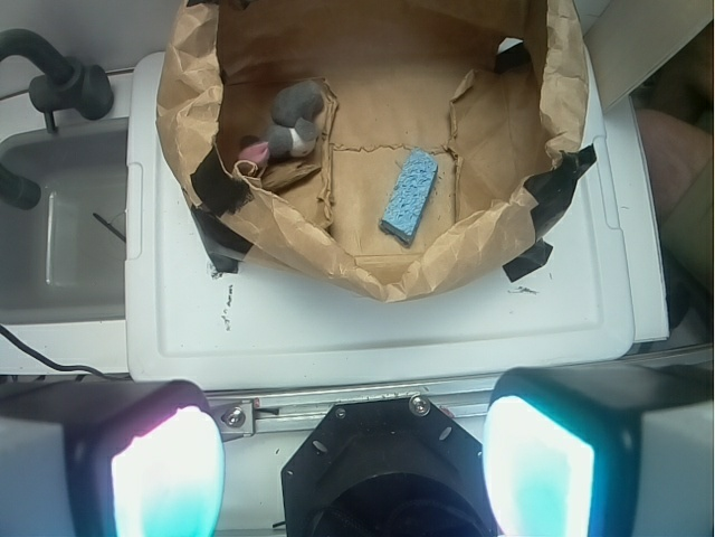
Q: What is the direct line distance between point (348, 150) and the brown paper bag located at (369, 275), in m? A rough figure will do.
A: 0.17
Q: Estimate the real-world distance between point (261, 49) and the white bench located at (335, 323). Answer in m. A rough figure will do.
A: 0.22
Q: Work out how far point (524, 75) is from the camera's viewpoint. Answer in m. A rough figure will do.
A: 0.28
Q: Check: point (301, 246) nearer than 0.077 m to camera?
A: Nope
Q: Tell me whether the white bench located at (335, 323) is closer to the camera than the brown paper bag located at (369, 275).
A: Nope
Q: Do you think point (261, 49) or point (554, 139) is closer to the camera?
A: point (554, 139)
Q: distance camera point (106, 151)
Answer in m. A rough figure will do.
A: 0.33
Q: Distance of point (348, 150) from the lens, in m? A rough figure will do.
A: 0.30
